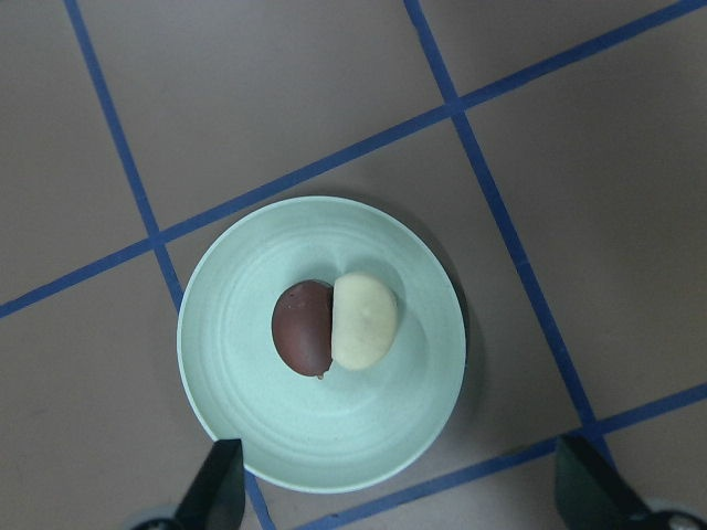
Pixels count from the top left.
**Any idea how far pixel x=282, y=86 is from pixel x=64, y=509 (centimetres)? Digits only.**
36.5

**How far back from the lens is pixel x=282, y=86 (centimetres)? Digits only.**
37.1

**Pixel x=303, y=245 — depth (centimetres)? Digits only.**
36.2

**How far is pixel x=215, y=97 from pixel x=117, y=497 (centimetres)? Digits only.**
31.2

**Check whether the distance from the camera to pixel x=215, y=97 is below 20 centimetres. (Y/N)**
N.

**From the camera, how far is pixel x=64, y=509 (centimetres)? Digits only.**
39.8

